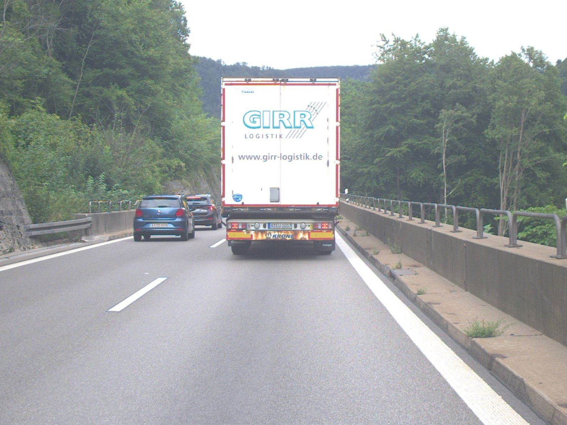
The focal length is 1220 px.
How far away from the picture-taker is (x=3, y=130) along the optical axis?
31.9 m

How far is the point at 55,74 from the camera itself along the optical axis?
7271 cm

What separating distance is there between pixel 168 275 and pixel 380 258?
5.95 meters

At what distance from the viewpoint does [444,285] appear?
18.1m

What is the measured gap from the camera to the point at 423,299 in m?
17.0

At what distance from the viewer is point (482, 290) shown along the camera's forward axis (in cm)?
1584

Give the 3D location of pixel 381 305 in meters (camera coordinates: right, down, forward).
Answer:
(1.32, 1.25, 16.48)

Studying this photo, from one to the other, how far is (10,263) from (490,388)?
56.6 ft

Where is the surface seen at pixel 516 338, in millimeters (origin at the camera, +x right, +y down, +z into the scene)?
(2227, 1195, 11678)

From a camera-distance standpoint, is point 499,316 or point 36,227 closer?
point 499,316

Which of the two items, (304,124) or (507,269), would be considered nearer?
(507,269)

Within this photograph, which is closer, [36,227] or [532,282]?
[532,282]

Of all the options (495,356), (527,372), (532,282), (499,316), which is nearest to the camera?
(527,372)

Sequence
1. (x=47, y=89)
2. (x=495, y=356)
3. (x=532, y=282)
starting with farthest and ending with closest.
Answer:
(x=47, y=89)
(x=532, y=282)
(x=495, y=356)

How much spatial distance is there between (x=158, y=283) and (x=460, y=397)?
11.3m

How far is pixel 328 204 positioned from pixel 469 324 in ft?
41.3

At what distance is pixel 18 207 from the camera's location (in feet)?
102

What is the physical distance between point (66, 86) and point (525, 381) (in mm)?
71419

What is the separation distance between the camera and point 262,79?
25.4 metres

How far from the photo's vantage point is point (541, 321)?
1196 cm

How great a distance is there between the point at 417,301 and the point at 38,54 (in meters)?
57.8

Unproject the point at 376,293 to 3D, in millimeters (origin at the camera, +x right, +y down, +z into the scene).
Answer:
(1400, 1213, 18459)

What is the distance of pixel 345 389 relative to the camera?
9488 mm
